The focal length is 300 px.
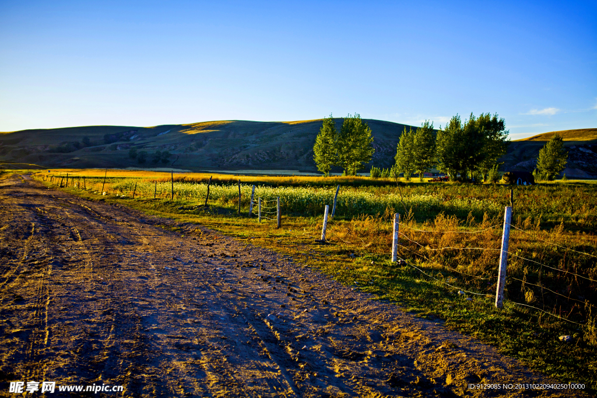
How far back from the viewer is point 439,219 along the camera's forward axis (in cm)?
1362

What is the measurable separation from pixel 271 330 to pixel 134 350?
2202 millimetres

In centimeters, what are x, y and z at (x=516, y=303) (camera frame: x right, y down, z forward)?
(486, 234, 678)

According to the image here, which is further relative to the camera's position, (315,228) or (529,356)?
(315,228)

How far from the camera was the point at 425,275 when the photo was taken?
8.67 m

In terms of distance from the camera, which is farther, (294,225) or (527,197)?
(527,197)

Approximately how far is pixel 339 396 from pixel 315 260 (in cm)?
643

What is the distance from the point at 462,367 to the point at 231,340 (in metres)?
3.67

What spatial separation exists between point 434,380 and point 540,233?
10.5 m

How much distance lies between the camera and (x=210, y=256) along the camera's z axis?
1058 centimetres

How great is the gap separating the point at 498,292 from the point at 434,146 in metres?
64.2

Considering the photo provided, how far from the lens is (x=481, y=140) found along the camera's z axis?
2073 inches

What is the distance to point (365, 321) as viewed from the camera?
6145 mm

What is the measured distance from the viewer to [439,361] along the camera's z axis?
15.9 ft

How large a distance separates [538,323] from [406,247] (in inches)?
194

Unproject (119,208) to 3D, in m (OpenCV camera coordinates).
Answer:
(-13.33, 0.69, 22.58)

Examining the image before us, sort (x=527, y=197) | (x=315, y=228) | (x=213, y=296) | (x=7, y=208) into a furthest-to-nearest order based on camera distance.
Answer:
(x=527, y=197)
(x=7, y=208)
(x=315, y=228)
(x=213, y=296)

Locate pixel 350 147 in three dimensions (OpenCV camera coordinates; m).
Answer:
(10.00, -9.95, 58.22)

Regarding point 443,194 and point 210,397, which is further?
point 443,194

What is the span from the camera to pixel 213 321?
568cm

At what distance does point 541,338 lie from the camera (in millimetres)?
5547

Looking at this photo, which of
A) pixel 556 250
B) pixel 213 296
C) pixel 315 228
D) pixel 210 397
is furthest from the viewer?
pixel 315 228

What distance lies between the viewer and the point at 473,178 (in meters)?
52.9
